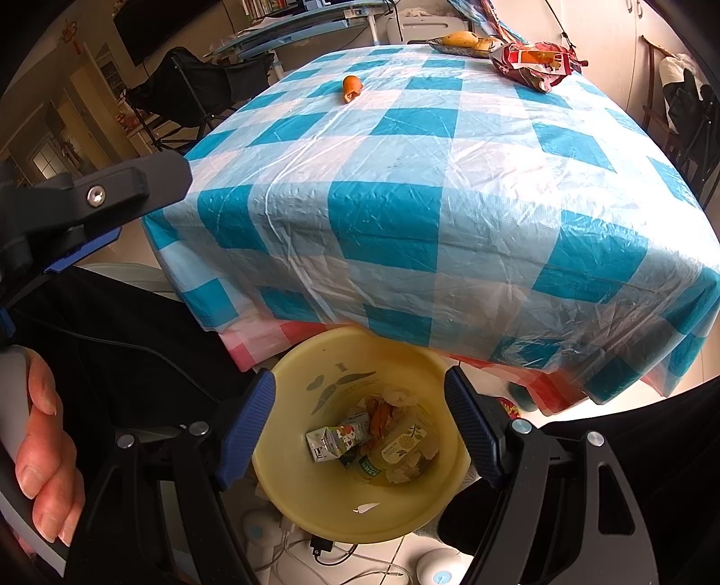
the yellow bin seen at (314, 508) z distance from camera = 228 millimeters
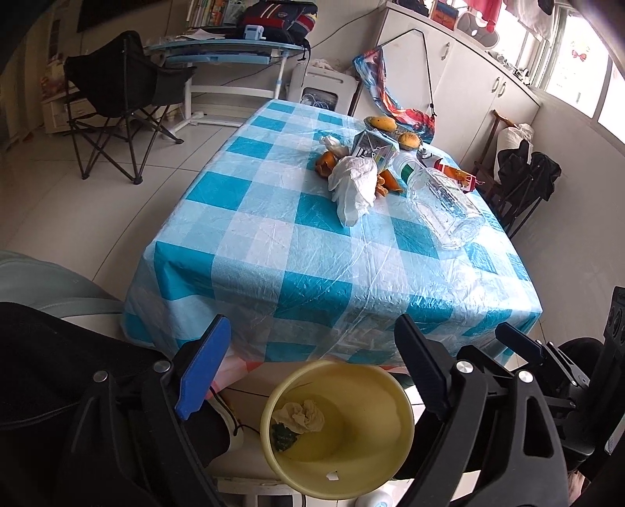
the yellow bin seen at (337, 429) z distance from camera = 424 millimeters
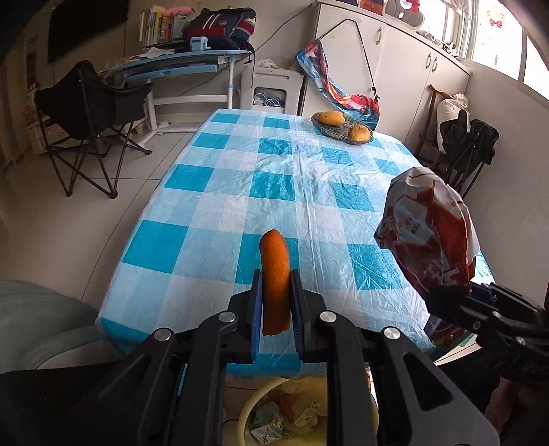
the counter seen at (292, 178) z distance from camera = 282 millimeters
